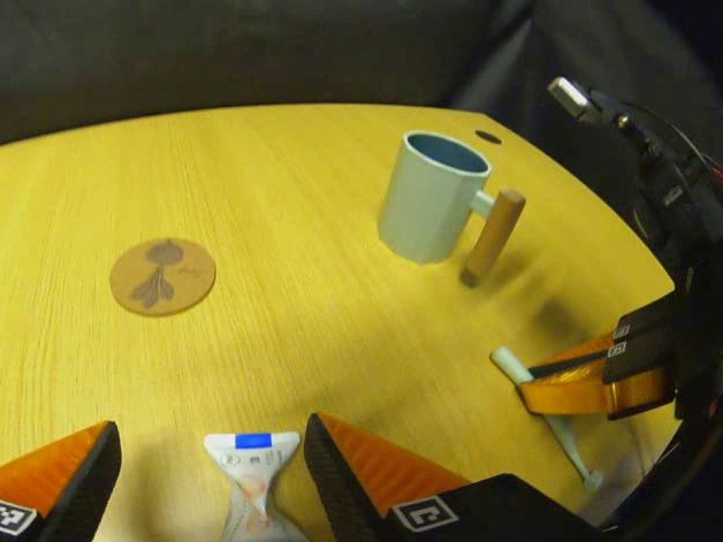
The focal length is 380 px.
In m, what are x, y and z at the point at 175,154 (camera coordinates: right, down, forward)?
(-0.204, -0.157, 0.366)

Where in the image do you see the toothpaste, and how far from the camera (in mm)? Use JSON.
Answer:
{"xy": [257, 532], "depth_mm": 118}

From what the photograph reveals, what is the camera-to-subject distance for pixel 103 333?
0.606ft

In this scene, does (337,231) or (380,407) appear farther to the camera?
(337,231)

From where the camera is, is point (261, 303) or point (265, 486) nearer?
point (265, 486)

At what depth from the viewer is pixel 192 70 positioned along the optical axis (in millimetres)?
428

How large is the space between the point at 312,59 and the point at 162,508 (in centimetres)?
61.5

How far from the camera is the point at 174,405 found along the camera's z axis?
16.9 centimetres

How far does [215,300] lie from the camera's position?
22.4 centimetres

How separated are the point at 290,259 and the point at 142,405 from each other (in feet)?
0.53

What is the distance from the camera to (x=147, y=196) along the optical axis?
294 mm

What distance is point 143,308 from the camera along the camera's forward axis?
0.20 meters

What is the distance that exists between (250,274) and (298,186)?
0.484ft

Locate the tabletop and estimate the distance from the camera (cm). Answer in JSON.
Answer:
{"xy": [281, 335], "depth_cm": 22.0}

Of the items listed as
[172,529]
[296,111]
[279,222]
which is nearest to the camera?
[172,529]

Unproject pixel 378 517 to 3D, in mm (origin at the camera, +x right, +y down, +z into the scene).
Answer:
(13, 72, 79)

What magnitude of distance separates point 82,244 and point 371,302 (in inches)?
9.17

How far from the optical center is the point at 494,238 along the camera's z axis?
26.3 centimetres

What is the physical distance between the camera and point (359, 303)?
0.856 ft
